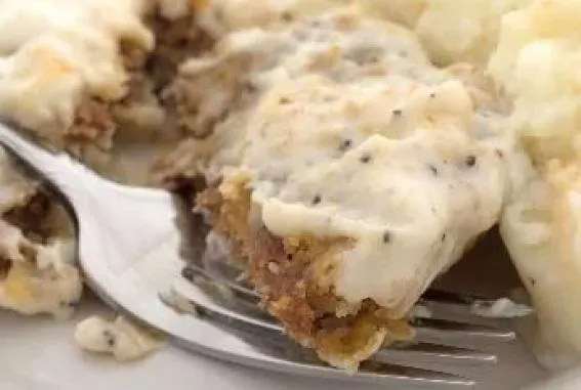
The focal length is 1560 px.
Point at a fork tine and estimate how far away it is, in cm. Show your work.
Location: (419, 325)
Opposite edges: (182, 272), (514, 337)
Size in pixels = √((514 − 182)² + (337 − 272)²) = 338 px
Actual size ≈ 4.6 cm
Depth = focal length × actual size ÷ size in pixels = 1560 × 4.6 ÷ 338 = 21.2 cm
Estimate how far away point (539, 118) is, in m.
0.218
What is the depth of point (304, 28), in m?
0.244
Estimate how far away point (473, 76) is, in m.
0.227
